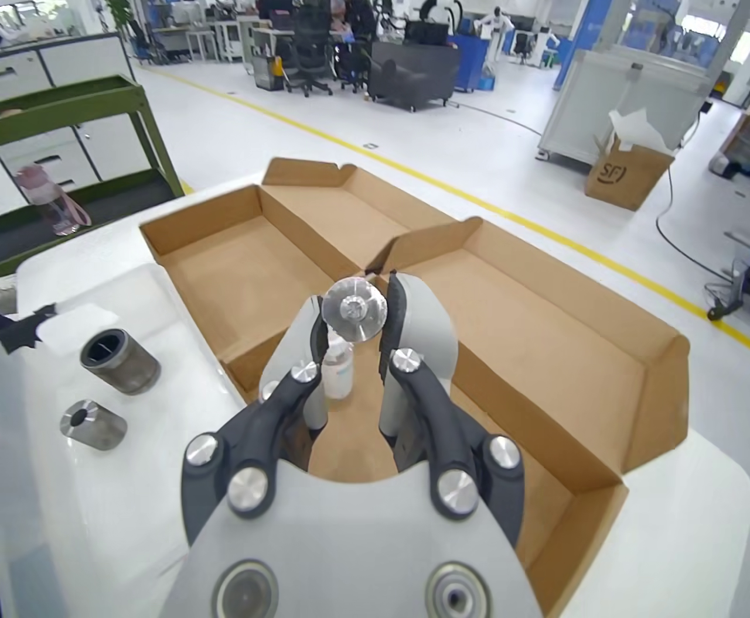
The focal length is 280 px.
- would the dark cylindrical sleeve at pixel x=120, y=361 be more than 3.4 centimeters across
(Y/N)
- Y.
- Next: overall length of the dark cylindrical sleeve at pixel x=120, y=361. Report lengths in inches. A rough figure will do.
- 3 inches.
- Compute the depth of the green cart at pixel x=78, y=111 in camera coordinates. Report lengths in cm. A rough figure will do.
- 59 centimeters.
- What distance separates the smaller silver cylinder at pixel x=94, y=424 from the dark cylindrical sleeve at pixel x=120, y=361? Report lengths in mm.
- 65 millimeters.
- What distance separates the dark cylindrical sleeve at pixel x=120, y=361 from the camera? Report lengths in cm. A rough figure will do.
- 29 centimeters.
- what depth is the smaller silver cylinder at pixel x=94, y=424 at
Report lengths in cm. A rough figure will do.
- 26 centimeters.
